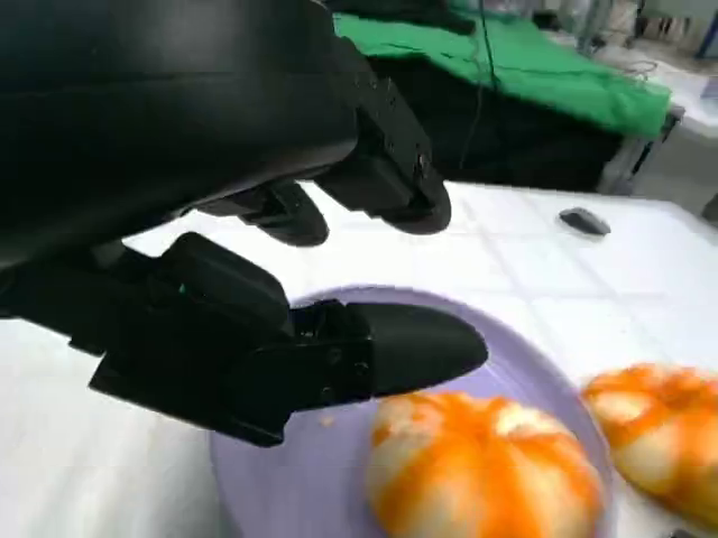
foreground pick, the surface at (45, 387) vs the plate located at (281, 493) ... the plate located at (281, 493)
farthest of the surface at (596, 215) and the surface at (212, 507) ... the surface at (596, 215)
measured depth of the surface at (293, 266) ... 356 mm
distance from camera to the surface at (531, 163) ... 790 mm
